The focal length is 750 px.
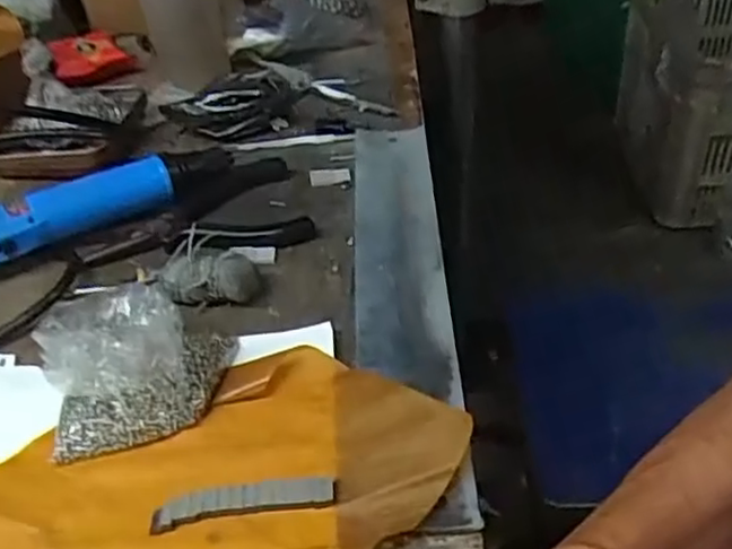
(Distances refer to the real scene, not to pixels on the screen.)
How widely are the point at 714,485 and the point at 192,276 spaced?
286 millimetres

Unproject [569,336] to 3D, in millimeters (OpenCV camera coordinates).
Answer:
(328, 99, 1215)

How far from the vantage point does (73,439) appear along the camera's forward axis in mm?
362

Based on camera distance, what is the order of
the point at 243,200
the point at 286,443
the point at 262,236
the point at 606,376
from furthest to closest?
the point at 606,376 > the point at 243,200 > the point at 262,236 > the point at 286,443

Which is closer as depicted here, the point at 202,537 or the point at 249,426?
the point at 202,537

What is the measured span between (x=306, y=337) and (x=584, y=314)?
0.92m

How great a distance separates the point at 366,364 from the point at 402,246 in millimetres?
103

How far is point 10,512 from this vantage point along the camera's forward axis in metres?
0.34

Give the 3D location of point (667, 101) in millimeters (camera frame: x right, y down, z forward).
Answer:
(577, -332, 1446)

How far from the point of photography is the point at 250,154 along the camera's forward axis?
22.86 inches

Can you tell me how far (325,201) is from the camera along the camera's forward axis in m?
0.53

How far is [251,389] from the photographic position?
384 millimetres

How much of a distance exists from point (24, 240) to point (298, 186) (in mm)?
183

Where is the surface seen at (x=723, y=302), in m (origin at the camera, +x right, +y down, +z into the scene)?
(0.630, 0.049, 1.329)

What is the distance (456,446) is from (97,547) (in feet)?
0.53

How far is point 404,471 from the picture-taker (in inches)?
12.80

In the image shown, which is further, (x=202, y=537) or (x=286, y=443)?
(x=286, y=443)

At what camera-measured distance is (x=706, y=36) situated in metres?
1.64

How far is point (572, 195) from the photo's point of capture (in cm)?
160.3

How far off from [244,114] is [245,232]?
6.21 inches

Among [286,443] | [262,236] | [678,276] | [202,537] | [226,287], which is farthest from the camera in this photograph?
[678,276]

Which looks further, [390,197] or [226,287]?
[390,197]

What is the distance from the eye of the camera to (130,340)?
1.164 feet
